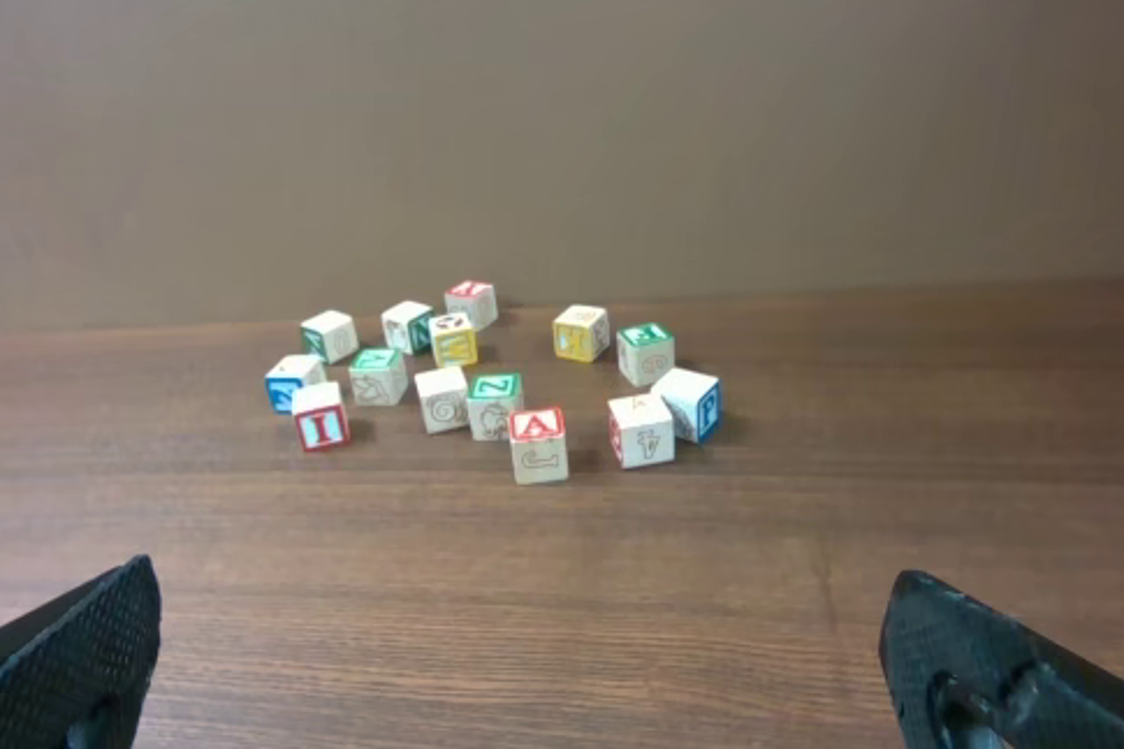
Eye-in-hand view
What's the actual width across the plain whitish cube at 645,439? Measure in mm.
=> 34 mm
Estimate the camera's range to the plain whitish cube at 645,439. Measure in mm.
=> 416 mm
If I'm looking through this camera, how far away is the stray cube at 684,388? Measure in mm.
=> 439 mm
The plain whitish cube at 645,439 is how far from the green-faced cube at 645,342? Measure in mm.
=> 97 mm
How far from the camera would you say the green-faced cube at 645,342 is? Measure in mm.
=> 497 mm
